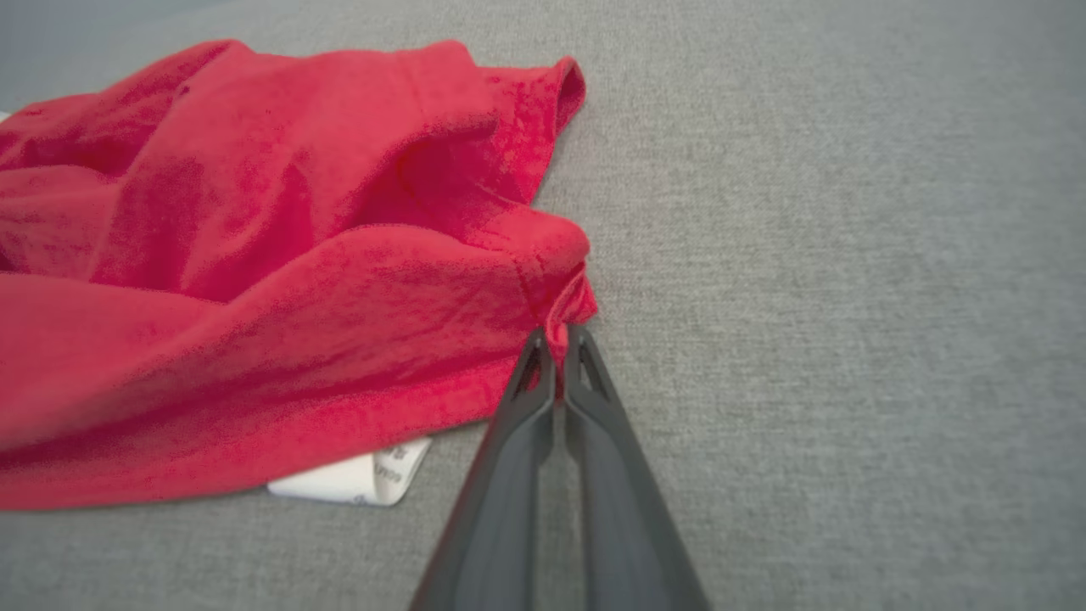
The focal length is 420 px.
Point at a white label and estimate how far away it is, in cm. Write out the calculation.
Position in the image: (356, 479)
Endpoints: (348, 459), (360, 503)
Apparent span = sqrt((360 - 348)^2 + (503 - 459)^2) = 46 px
Physical span ≈ 1.0 cm
Distance from the camera = focal length * physical span / apparent span = 420 * 1.0 / 46 = 9.1 cm
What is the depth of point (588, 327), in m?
0.107
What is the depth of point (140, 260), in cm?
11.0
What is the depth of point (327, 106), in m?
0.101
